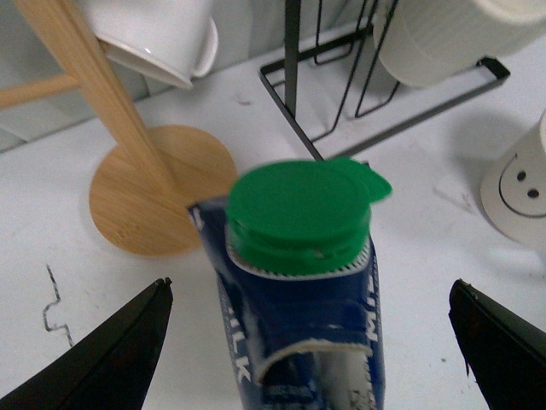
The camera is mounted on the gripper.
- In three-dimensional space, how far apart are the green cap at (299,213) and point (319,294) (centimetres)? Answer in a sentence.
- In the real scene, the green cap at (299,213) and point (319,294) are separated by 1.6 centimetres, point to point.
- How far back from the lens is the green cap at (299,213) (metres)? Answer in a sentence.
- Along the camera's viewing axis, the green cap at (299,213) is 0.069 metres out.
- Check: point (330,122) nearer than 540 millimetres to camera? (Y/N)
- Y
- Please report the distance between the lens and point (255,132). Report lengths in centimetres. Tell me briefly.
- Looking through the camera, point (255,132) is about 32.5 centimetres away.
